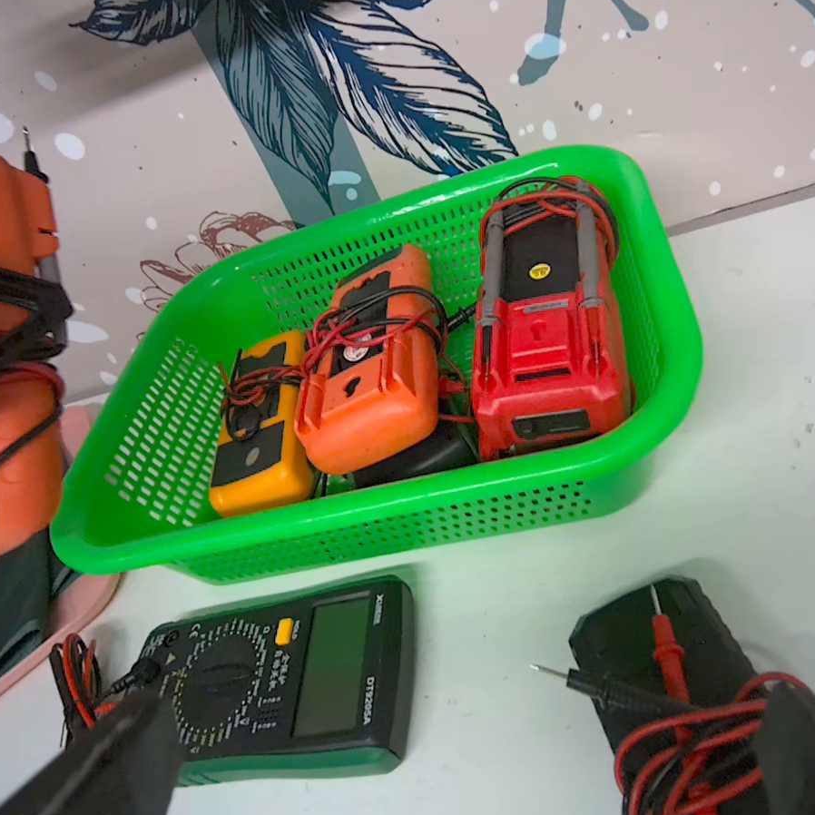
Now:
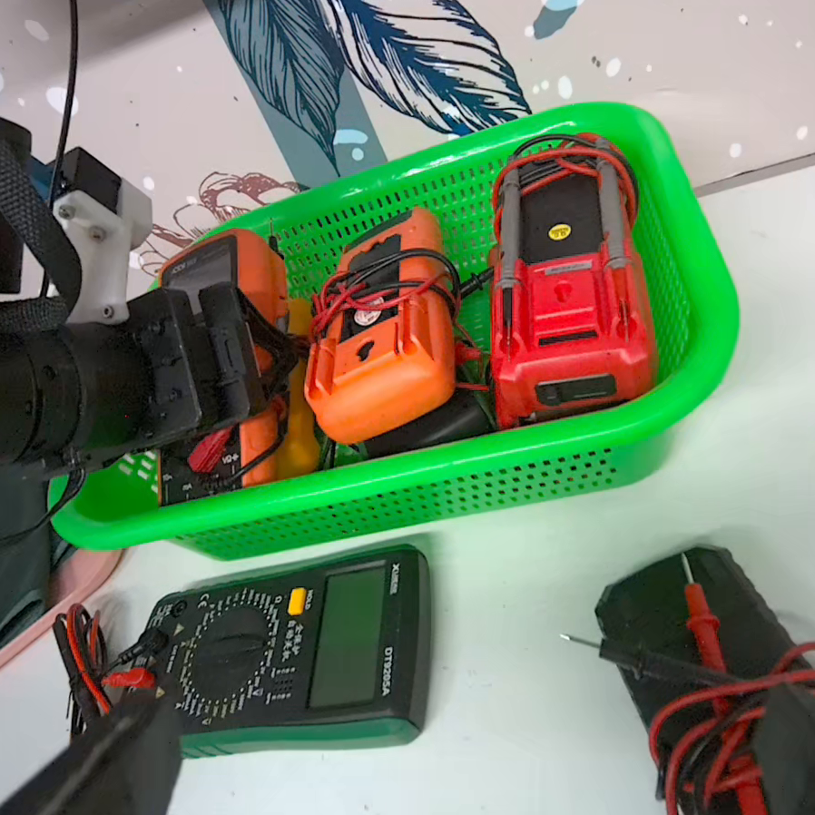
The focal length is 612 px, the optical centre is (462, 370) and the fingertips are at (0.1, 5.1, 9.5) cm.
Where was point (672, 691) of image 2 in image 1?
[636, 720]
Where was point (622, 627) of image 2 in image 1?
[593, 657]
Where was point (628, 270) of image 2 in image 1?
[601, 310]
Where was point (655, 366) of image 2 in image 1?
[627, 401]
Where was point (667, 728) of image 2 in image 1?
[632, 756]
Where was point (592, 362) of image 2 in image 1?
[565, 398]
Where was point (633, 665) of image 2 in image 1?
[599, 695]
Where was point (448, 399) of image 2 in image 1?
[431, 432]
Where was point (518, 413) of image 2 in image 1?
[498, 445]
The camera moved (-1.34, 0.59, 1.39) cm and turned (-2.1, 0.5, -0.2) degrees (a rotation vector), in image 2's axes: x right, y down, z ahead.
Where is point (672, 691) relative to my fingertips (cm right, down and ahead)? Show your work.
Same point in image 1: (636, 720)
Lens distortion: small
Corrected for the turn = (636, 720) rotated by (2.1, -0.5, 0.2) degrees = (626, 691)
Disparity in x = 626 - 672 = -46 px
Pixels from centre = 626 - 462 = 164 px
Depth = (focal length * move right - pixels from centre * move ahead) / disparity = (612 * (-1.34) - 164 * 1.39) / (-46) = (-820.08 - 227.96) / (-46) = -1048.04 / (-46) = 22.8 cm
Right of the camera ≈ 7.8 cm
Down from the camera ≈ 11.1 cm
From the fingertips = (right, down, depth) - fingertips = (7.8, 11.1, 22.8) - (0.1, 5.1, 9.5) = (7.7, 6.0, 13.3) cm
Between the fingers? no
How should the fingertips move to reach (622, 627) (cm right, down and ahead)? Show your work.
Same point in image 1: (593, 657)
Lens distortion: small
Corrected for the turn = (593, 657) rotated by (2.1, -0.5, 0.2) degrees = (584, 630)
Disparity in x = 584 - 622 = -38 px
Pixels from centre = 584 - 462 = 122 px
Depth = (focal length * move right - pixels from centre * move ahead) / disparity = (612 * (-1.34) - 122 * 1.39) / (-38) = (-820.08 - 169.58) / (-38) = -989.66 / (-38) = 26.0 cm
Right of the camera ≈ 6.8 cm
Down from the camera ≈ 10.2 cm
From the fingertips = (right, down, depth) - fingertips = (6.8, 10.2, 26.0) - (0.1, 5.1, 9.5) = (6.7, 5.1, 16.5) cm
Between the fingers? no
